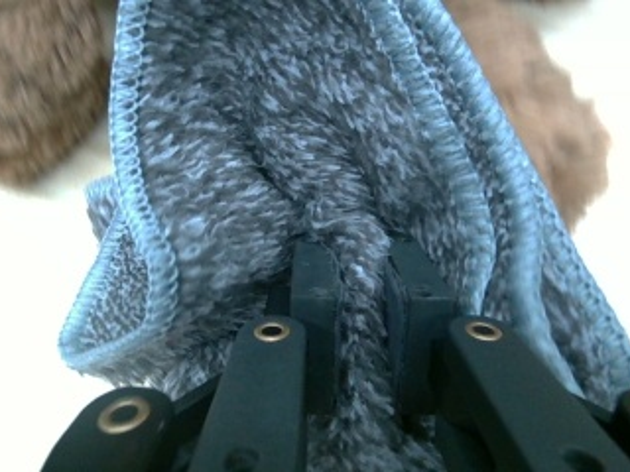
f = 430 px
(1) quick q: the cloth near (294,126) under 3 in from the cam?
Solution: nope
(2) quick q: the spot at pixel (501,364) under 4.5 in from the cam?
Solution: yep
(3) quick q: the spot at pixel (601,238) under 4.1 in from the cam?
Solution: nope
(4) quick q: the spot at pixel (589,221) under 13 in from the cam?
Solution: yep
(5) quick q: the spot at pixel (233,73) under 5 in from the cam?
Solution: yep
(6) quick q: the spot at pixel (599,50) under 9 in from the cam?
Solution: yep
